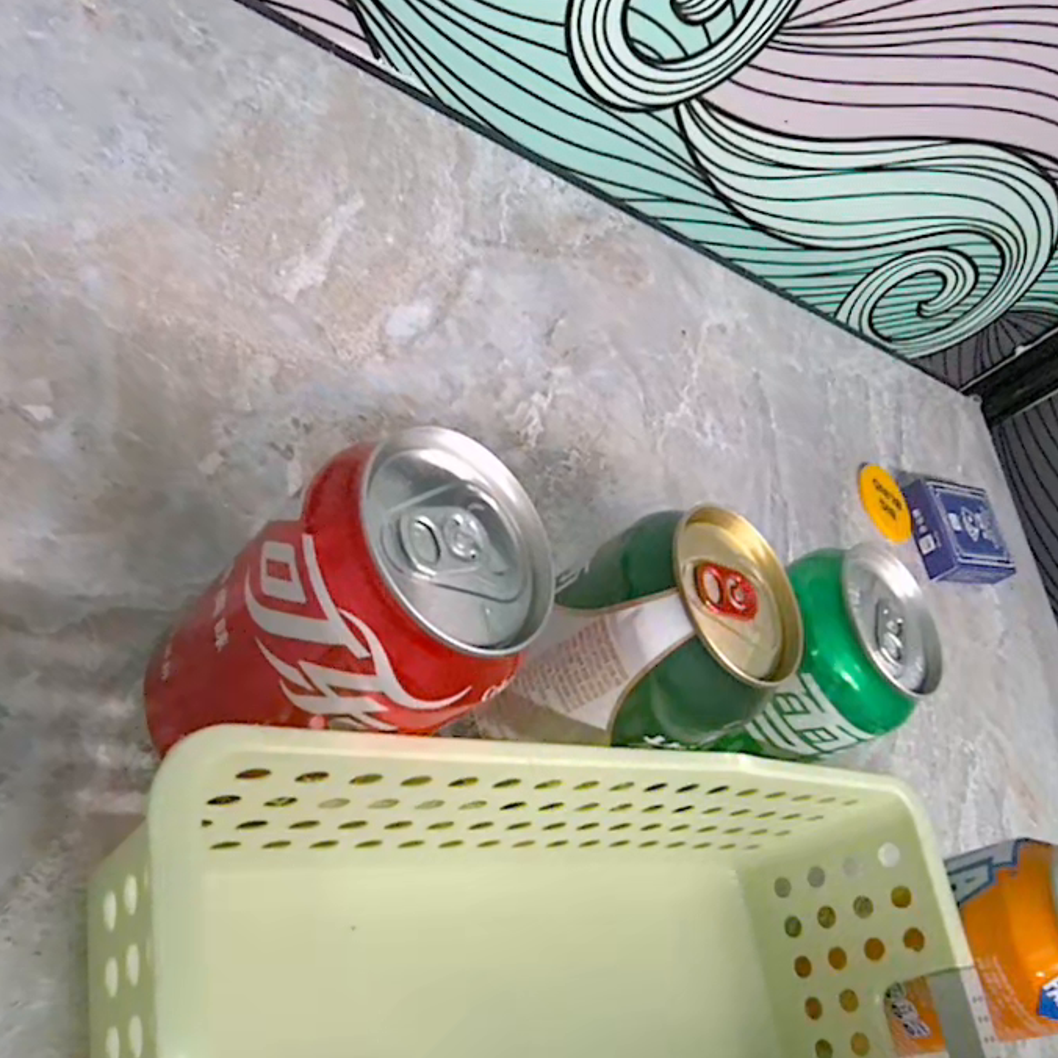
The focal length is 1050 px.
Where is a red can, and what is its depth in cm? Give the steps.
Location: (376, 608)
Edges: (257, 534), (448, 721)
Span in pixels = sqrt((448 - 257)^2 + (721 - 534)^2) = 267 px
True span ≈ 6.0 cm
Depth = focal length * true span / span in pixels = 1050 * 6.0 / 267 = 23.6 cm
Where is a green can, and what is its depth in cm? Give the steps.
Location: (866, 608)
Edges: (808, 759), (894, 552)
Span in pixels = sqrt((894 - 808)^2 + (759 - 552)^2) = 224 px
True span ≈ 7.5 cm
Depth = focal length * true span / span in pixels = 1050 * 7.5 / 224 = 35.2 cm
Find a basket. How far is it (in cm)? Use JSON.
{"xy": [490, 986], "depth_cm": 33.8}
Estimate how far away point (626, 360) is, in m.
0.533
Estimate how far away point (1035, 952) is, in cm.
36.2
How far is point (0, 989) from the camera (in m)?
0.254
